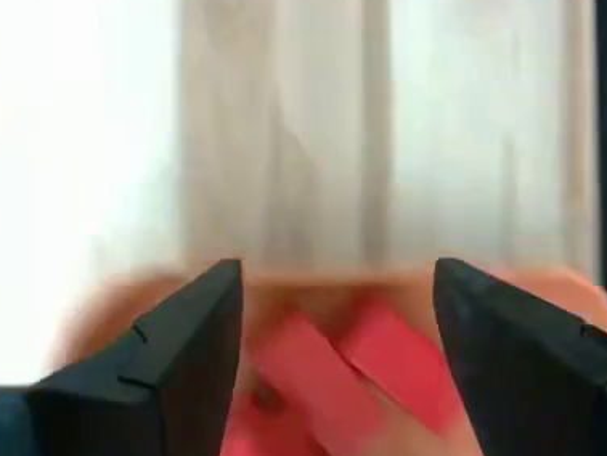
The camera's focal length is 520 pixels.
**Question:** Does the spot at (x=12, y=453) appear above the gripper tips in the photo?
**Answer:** no

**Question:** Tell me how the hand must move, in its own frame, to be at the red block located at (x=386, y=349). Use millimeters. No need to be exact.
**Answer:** 32 millimeters right, then 85 millimeters down, then 93 millimeters forward

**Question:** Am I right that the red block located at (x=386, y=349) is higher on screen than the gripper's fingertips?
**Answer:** no

